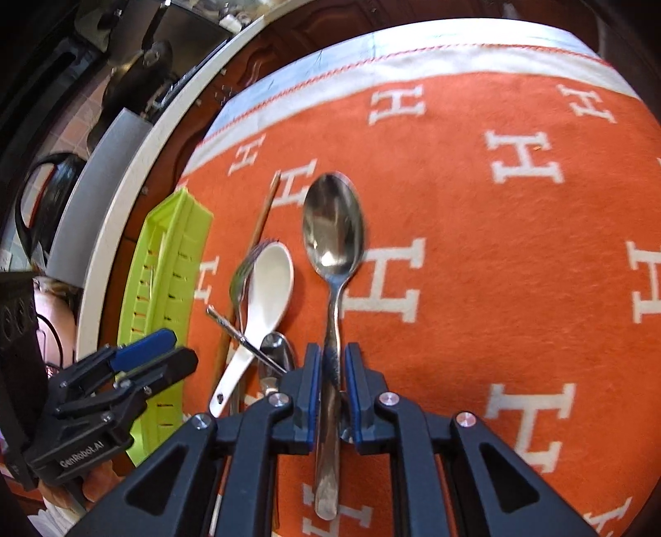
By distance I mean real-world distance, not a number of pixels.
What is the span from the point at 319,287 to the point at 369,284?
31 mm

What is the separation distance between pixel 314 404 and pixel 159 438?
20.2 cm

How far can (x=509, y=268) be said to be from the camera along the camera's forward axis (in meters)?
0.10

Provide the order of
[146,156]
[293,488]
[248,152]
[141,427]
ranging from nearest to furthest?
1. [293,488]
2. [141,427]
3. [248,152]
4. [146,156]

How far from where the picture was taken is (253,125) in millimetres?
270

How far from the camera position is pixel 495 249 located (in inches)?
4.16

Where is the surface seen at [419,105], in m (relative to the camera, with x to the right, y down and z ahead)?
(0.068, -0.138, 0.150)

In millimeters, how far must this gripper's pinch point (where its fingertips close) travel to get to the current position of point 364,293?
37

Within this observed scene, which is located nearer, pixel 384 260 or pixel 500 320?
pixel 500 320

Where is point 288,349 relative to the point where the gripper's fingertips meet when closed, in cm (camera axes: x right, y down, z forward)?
(-2.5, 0.1, 1.2)

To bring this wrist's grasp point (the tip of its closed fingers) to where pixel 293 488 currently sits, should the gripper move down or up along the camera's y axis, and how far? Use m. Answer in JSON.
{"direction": "down", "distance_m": 0.092}

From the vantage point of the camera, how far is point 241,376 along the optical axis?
0.15 m

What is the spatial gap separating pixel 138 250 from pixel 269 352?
0.25 metres

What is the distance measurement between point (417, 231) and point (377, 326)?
0.182 feet

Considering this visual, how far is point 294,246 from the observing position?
17.0cm

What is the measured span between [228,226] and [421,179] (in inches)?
6.88

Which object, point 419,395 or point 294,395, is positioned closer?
point 294,395

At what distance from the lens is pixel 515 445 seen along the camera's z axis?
0.07m

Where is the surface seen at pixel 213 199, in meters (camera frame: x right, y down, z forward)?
(-0.136, -0.098, 0.258)

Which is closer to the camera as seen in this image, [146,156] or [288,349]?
[288,349]

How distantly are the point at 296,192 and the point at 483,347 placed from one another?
0.16 meters

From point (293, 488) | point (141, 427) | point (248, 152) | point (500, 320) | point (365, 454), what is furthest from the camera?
point (248, 152)

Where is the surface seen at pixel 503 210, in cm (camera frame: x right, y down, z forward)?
(9.1, -4.0, 10.7)

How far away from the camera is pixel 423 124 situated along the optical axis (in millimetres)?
145

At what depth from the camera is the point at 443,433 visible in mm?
64

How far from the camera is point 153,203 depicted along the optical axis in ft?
1.20

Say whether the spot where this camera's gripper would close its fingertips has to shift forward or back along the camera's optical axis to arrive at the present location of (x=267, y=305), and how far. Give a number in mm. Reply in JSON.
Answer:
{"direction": "forward", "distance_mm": 24}
